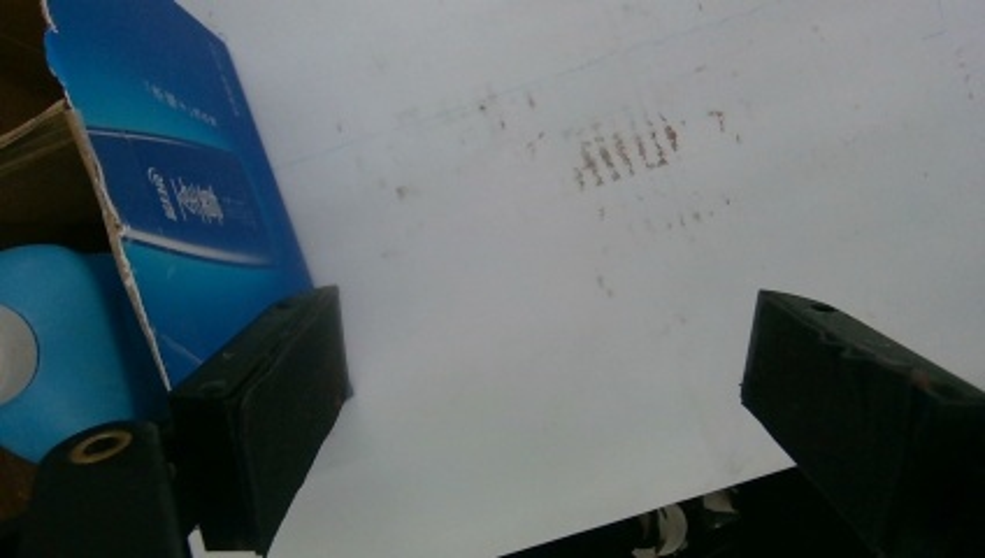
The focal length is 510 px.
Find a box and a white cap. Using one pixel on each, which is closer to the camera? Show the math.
Box: pixel (138, 177), depth ~ 19.1 cm
White cap: pixel (19, 342), depth ~ 15.4 cm
Depths: 15.4 < 19.1
Answer: white cap
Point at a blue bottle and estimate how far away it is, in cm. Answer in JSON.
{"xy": [80, 380], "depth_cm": 16.9}
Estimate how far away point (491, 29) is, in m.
0.326
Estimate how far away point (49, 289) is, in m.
0.168
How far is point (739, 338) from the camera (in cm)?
33.8
